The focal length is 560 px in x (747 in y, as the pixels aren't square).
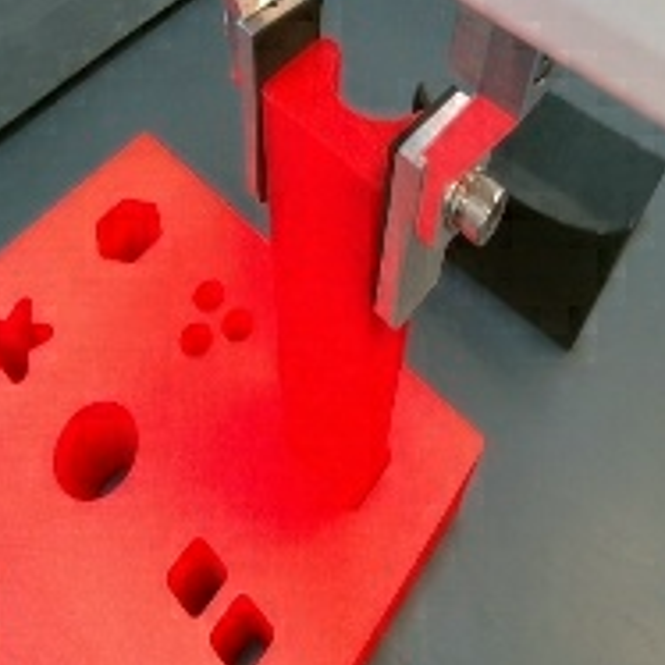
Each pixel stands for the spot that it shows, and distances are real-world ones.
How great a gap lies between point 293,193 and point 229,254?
0.473 ft

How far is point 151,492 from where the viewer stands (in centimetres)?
21.9

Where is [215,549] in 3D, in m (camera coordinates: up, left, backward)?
(-0.062, 0.045, -0.210)

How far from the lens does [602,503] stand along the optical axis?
275mm

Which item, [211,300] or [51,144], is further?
[51,144]

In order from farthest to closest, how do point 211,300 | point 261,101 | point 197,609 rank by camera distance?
point 211,300 → point 197,609 → point 261,101

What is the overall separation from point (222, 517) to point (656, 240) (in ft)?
0.967

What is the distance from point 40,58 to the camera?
39.7cm

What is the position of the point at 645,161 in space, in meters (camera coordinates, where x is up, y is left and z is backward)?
(0.076, -0.184, -0.337)

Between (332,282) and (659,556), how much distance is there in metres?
0.212

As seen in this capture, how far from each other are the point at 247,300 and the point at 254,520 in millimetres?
82

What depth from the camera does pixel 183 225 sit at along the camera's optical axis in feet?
0.925

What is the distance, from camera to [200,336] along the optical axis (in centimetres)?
25.9

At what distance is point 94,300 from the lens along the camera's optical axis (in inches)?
10.20

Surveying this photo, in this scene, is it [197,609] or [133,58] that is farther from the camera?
[133,58]

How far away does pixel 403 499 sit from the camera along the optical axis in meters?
0.221

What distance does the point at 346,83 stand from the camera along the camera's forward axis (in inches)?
16.36

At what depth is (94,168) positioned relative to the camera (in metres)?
0.370

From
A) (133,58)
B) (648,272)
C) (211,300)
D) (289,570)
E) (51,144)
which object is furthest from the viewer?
(133,58)

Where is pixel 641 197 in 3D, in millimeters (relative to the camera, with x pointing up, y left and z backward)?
(59, -178, -330)

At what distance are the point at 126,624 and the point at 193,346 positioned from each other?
9.8 centimetres

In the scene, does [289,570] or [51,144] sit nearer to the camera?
[289,570]

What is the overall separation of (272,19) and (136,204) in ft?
0.626
